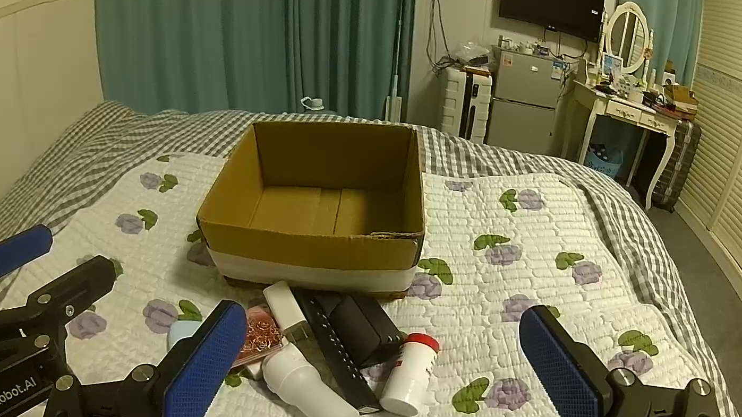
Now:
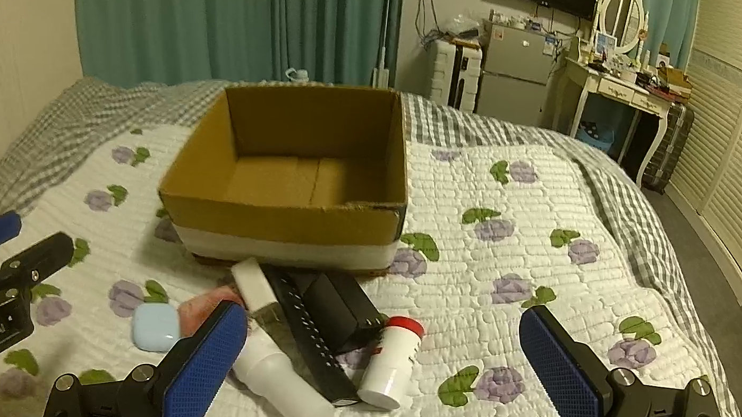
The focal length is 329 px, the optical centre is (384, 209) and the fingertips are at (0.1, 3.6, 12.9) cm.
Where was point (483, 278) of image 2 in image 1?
[493, 299]
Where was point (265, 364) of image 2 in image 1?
[295, 376]
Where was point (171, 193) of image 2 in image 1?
[209, 221]
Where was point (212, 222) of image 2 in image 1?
[246, 248]
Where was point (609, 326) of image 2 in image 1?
[609, 340]
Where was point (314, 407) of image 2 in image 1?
[340, 414]
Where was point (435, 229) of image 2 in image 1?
[449, 255]
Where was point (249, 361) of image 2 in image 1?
[281, 373]
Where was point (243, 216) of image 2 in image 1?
[278, 244]
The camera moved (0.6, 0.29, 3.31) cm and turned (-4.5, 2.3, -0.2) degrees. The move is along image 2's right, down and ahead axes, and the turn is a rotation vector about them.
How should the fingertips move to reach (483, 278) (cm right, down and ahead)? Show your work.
Match in image 1: (493, 299)
Lens distortion: small
Without the rotation = (493, 299) rotated by (4.5, -2.3, 0.2) degrees = (476, 271)
Disparity in x = 476 - 483 = -7 px, too small to triangulate
Estimated depth ≈ 31.9 cm
Right of the camera ≈ 10.0 cm
Down from the camera ≈ 7.0 cm
Offset = (right, down, depth) - fingertips = (10.0, 7.0, 31.9) - (0.1, 3.6, 12.9) = (9.9, 3.4, 19.0) cm
Would the fingertips close on that exact spot? no
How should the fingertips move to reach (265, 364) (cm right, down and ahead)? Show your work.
Match in image 1: (295, 376)
Lens distortion: too large to triangulate
Estimated depth ≈ 21.3 cm
Right of the camera ≈ -8.9 cm
Down from the camera ≈ 11.5 cm
Offset = (right, down, depth) - fingertips = (-8.9, 11.5, 21.3) - (0.1, 3.6, 12.9) = (-9.0, 7.9, 8.4) cm
Would the fingertips close on that exact spot? no
